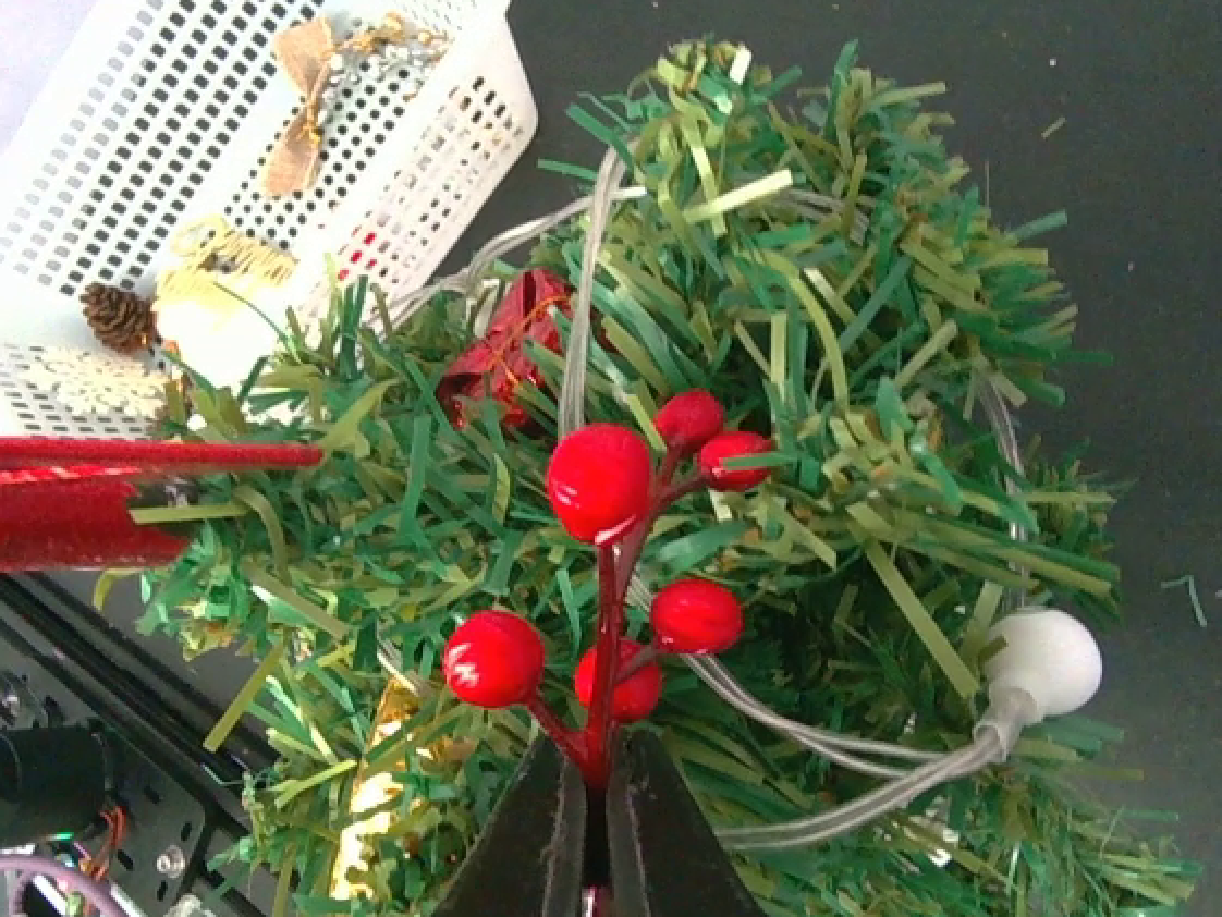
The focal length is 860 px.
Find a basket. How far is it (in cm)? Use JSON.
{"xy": [147, 138], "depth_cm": 51.5}
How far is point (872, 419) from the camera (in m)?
0.08
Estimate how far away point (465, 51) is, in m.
0.34
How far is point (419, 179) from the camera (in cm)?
38.3
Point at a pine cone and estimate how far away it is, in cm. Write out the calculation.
Position in the image: (116, 312)
Edge pixels: (118, 288), (118, 351)
Size in the image = 351 - 288 = 63 px
Actual size: about 3.9 cm
Depth = focal length * actual size / size in the image = 860 * 3.9 / 63 = 53.2 cm
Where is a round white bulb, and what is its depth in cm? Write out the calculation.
Position in the image: (1051, 658)
Edge pixels: (1026, 609), (1058, 713)
Size in the image = sqrt((1058 - 1026)^2 + (713 - 609)^2) = 109 px
Actual size: about 1.5 cm
Depth = focal length * actual size / size in the image = 860 * 1.5 / 109 = 11.8 cm
